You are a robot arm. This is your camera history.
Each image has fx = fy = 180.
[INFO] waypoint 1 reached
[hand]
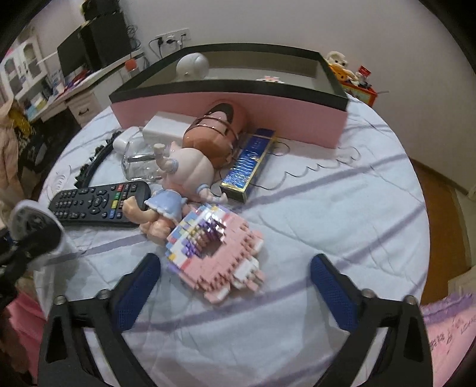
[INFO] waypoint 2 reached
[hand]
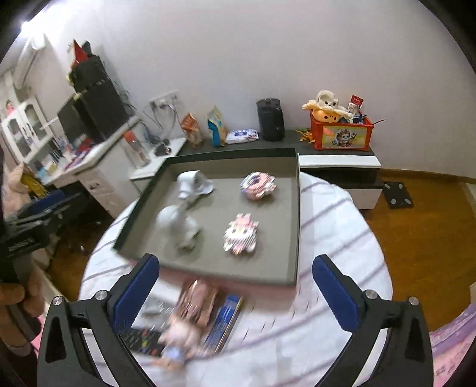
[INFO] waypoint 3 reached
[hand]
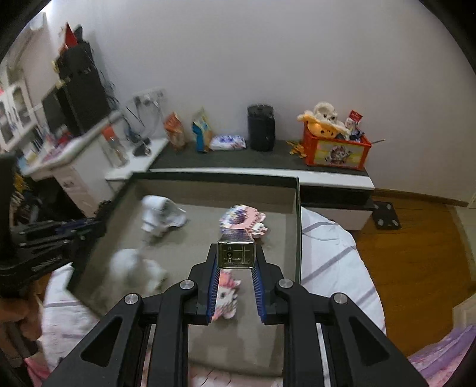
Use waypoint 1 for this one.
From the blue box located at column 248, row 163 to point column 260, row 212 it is 39 mm.
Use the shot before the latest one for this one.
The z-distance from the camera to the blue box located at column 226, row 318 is 191 mm.
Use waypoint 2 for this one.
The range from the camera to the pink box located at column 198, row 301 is 193 mm.
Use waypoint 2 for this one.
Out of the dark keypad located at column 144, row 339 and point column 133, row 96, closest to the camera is the dark keypad located at column 144, row 339.
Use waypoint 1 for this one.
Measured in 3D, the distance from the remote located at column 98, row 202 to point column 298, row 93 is 204 mm.
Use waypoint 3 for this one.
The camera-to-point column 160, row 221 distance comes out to 239 mm.
